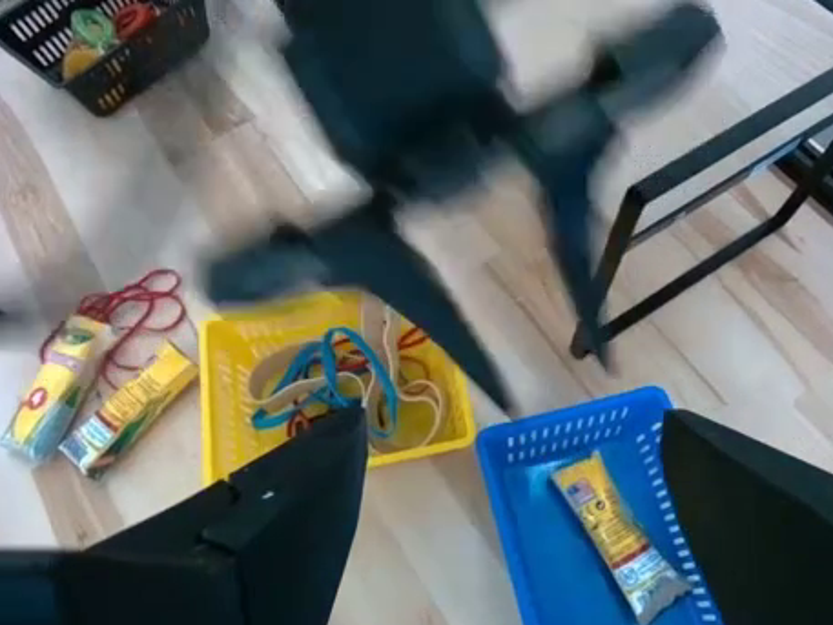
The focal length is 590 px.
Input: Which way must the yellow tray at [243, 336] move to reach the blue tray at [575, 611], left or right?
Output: Right
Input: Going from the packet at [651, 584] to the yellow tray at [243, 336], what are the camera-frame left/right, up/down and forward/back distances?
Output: Left by 9.7 inches, then up by 5.4 inches, then forward by 2.3 inches
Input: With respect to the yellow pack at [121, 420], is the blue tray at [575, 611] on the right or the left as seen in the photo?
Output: Right
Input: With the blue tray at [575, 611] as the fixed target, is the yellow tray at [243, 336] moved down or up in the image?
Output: Down
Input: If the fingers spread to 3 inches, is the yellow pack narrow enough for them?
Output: Yes
